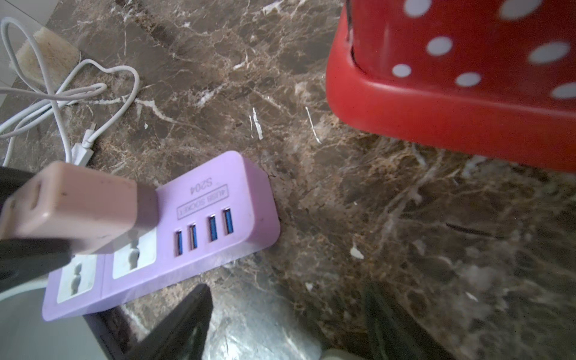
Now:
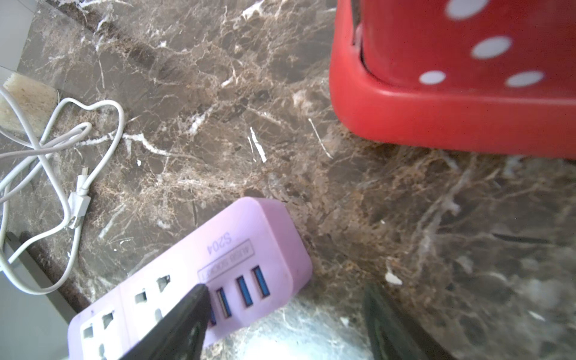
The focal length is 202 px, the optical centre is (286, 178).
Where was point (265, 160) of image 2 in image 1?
[261, 138]
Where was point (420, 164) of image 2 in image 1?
[395, 157]
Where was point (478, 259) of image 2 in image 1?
[430, 244]
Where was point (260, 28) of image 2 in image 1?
[276, 24]
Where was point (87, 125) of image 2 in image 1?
[103, 85]
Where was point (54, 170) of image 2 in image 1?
[64, 122]
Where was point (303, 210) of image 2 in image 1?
[288, 185]
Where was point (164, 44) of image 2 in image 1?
[187, 25]
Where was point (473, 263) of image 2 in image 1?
[426, 247]
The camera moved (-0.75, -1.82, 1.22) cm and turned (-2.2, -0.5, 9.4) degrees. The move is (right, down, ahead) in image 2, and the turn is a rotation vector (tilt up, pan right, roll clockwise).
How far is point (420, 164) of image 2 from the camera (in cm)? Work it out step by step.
Same point in image 1: (395, 157)
Lens distortion: small
With the camera's turn undone = (395, 157) rotated by (2.2, 0.5, -9.4) degrees = (392, 131)
Parallax in y = 131 - 164 = -33 px
Pixels from centre = 131 - 178 = -47 px
Depth = (focal length × move down - pixels from centre × move ahead) / parallax = (202 × (-1.82) - (-47) × 1.22) / (-33) = (-367.64 - (-57.34)) / (-33) = -310.3 / (-33) = 9.4 cm
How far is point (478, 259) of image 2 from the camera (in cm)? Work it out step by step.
Same point in image 1: (430, 244)
Lens distortion: small
With the camera's turn undone = (430, 244) rotated by (2.2, 0.5, -9.4) degrees = (440, 212)
Parallax in y = 212 - 259 = -47 px
Pixels from centre = 212 - 178 = 34 px
Depth = (focal length × move down - pixels from centre × move ahead) / parallax = (202 × (-1.82) - 34 × 1.22) / (-47) = (-367.64 - 41.48) / (-47) = -409.12 / (-47) = 8.7 cm
